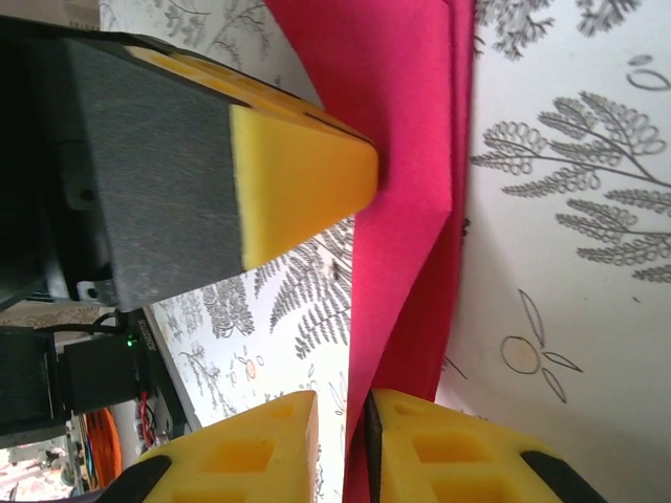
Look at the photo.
Q: Is the pink sheet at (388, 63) still farther away than 2 cm along the line the tool tip is pointing? Return a boolean.
A: True
Q: If I wanted my jaws lined up with the pink sheet, how far would I slide sideways in cm?
A: Right 1.2 cm.
